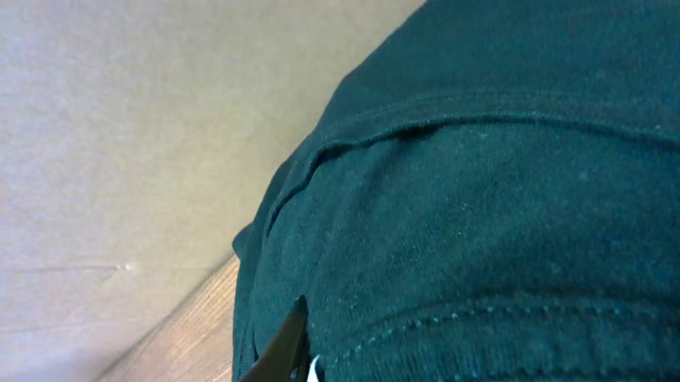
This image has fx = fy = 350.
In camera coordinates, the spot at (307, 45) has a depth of 0.262 m.
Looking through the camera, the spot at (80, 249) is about 0.341 m away.
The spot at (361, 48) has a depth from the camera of 0.283 m.
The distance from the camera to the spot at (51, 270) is 0.348 m.
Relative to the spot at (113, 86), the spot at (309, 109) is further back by 0.083 m.
